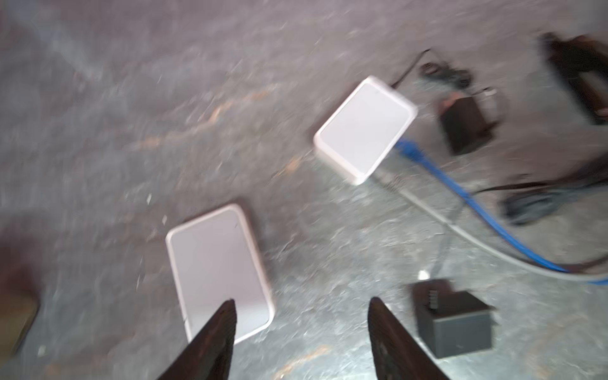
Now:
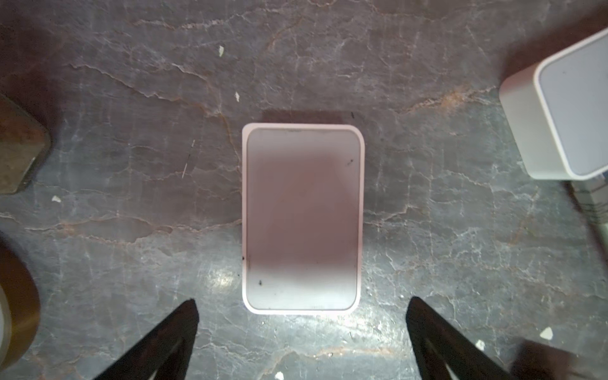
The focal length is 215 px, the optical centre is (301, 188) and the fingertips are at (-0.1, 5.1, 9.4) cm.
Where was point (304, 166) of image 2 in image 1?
[209, 241]
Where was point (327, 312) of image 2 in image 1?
[255, 333]
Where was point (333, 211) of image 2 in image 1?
[235, 260]
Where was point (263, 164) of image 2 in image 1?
[183, 252]
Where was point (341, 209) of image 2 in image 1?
[240, 256]
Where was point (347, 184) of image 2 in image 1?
[238, 240]
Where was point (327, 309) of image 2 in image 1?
[254, 330]
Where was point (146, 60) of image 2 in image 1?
[102, 224]
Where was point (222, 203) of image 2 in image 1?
[169, 292]
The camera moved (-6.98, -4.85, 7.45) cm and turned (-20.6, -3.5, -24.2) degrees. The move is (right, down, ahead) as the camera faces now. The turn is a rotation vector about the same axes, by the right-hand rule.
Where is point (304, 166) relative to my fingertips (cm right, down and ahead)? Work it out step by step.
Match in image 1: (209, 241)
Lens distortion: small
Without the rotation = (209, 241) rotated by (20.6, 3.5, 24.2) degrees = (226, 126)
Parallax in x = 226 - 304 = -78 px
Pixels from centre = 226 - 301 = -75 px
Depth = (focal length * move right - pixels from centre * move ahead) / parallax = (215 * (-6.98) - (-75) * 7.45) / (-78) = (-1500.7 - (-558.75)) / (-78) = -941.95 / (-78) = 12.1 cm
Right of the camera = (x - centre x) * depth / focal length = (304 - 301) * 12.1 / 215 = 0.2 cm
Down from the camera = (y - centre y) * depth / focal length = (166 - 188) * 12.1 / 215 = -1.2 cm
Offset = (right, down, depth) - fingertips = (0.2, -1.2, 12.1) - (-0.1, 5.1, 9.4) = (0.3, -6.3, 2.7) cm
Would the fingertips close on that exact spot? no
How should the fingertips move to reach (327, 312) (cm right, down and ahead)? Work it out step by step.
Match in image 1: (255, 333)
Lens distortion: small
Without the rotation = (255, 333) rotated by (20.6, 3.5, 24.2) degrees = (241, 217)
Parallax in y = 217 - 312 = -95 px
Pixels from centre = 217 - 188 = 29 px
Depth = (focal length * move down - pixels from centre * move ahead) / parallax = (215 * (-4.85) - 29 * 7.45) / (-95) = (-1042.75 - 216.05) / (-95) = -1258.8 / (-95) = 13.3 cm
Right of the camera ≈ 1.6 cm
Down from the camera ≈ 7.2 cm
Offset = (right, down, depth) - fingertips = (1.6, 7.2, 13.3) - (-0.1, 5.1, 9.4) = (1.7, 2.1, 3.9) cm
Would the fingertips close on that exact spot? no
